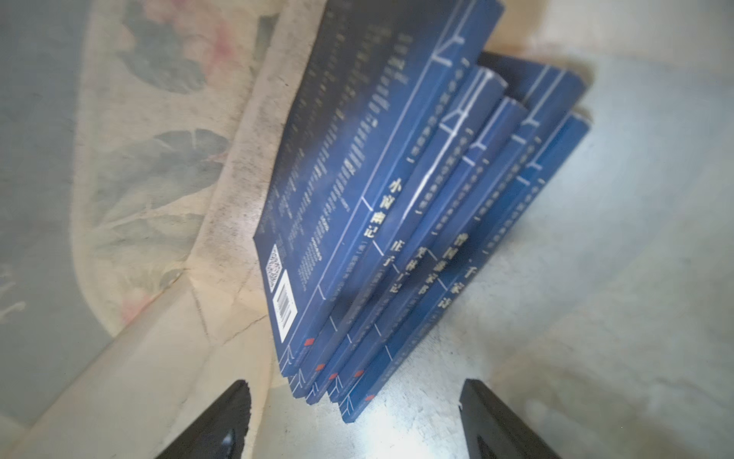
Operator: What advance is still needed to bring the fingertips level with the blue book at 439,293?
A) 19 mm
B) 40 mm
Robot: B
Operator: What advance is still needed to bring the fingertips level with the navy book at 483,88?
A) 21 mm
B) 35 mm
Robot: A
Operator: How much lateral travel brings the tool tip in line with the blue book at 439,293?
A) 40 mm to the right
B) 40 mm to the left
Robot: A
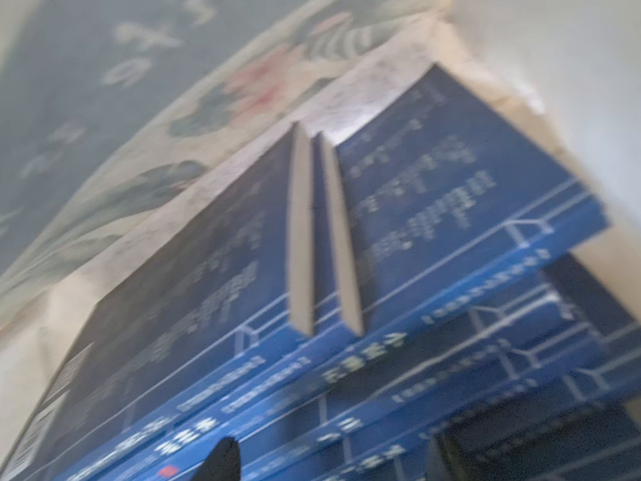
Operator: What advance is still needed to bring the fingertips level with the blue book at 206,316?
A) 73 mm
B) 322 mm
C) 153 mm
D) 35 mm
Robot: D
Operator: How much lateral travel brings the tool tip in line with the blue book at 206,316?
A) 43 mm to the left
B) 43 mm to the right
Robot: A
